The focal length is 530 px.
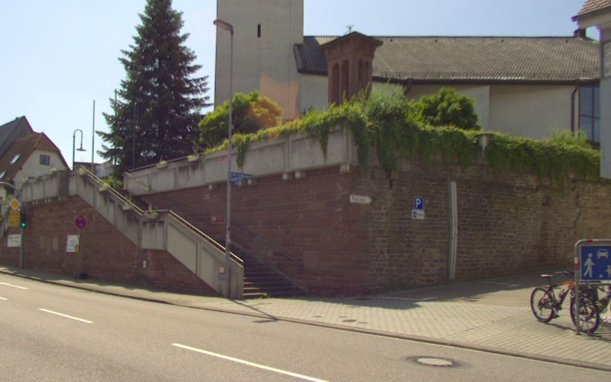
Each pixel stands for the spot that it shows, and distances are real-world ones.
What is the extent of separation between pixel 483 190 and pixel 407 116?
4.07 meters

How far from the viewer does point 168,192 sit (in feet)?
78.7

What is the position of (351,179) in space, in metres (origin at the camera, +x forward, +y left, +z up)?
(16.57, -1.35, 0.33)

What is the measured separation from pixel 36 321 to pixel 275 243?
9.80 m

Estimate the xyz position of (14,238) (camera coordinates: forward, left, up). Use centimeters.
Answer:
(3306, 1962, -302)

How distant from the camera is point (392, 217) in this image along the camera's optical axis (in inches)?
697

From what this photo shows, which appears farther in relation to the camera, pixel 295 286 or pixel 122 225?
pixel 122 225

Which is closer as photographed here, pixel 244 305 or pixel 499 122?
pixel 244 305

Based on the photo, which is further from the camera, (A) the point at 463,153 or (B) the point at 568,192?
(B) the point at 568,192

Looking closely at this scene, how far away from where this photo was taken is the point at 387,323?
11.1 m

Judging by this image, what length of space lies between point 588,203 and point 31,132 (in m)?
66.7

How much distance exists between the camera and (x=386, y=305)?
14282 millimetres

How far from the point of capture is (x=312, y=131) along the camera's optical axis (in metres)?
17.2

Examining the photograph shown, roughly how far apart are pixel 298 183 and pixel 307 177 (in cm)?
48

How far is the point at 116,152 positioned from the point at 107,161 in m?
1.39

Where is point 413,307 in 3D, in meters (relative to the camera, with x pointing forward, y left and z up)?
(13.56, -2.68, -2.87)

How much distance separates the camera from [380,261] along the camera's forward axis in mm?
17122

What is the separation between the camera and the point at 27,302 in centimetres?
1418

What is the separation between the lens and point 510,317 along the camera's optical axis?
11433mm

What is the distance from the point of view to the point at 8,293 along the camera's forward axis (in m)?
16.9

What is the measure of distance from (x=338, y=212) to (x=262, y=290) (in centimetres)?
344

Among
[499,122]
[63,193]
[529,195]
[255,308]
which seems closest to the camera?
[255,308]

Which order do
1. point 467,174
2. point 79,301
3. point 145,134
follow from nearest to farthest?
point 79,301
point 467,174
point 145,134
